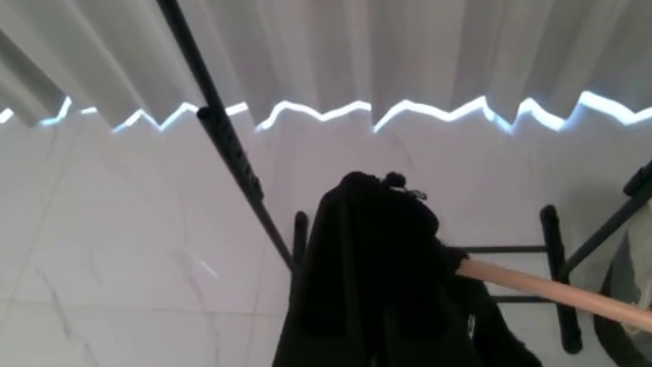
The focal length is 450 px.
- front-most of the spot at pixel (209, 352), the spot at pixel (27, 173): spot at pixel (209, 352)
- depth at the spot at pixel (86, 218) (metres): 1.43
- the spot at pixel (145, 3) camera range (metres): 1.20
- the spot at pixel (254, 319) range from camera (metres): 1.21
